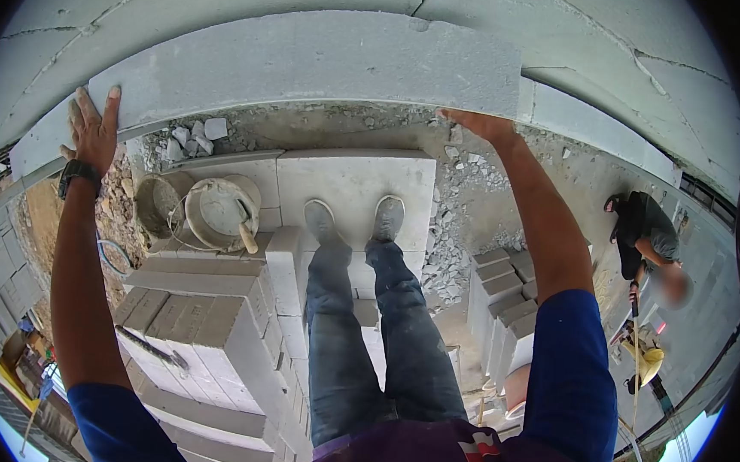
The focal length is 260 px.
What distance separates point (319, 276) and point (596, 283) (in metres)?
2.291

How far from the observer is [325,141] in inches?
42.67

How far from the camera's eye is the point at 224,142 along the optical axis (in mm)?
1020

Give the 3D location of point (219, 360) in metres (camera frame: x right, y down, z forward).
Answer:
(-0.385, 0.337, 0.540)

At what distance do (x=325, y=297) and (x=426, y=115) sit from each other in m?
0.835

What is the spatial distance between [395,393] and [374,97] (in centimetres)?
55.6

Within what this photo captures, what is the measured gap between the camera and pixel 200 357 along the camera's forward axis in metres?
0.535

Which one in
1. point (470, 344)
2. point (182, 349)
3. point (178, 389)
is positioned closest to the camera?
point (182, 349)

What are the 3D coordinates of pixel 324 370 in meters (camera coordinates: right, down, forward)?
(-0.103, 0.324, 0.546)

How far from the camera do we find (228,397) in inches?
25.45

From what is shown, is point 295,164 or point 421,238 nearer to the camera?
point 295,164

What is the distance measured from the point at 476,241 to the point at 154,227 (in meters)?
1.533

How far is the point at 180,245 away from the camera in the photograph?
838 mm

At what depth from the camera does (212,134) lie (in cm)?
98.7

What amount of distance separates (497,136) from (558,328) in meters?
0.303

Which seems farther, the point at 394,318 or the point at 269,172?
the point at 269,172

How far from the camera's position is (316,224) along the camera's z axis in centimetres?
96.9

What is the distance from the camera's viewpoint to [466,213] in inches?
49.07

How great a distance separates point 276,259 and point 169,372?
571mm

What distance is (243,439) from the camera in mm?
636

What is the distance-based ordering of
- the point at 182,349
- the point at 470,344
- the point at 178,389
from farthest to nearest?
the point at 470,344, the point at 178,389, the point at 182,349

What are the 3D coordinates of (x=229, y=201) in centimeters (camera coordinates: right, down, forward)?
(-50.0, -10.7, 84.8)
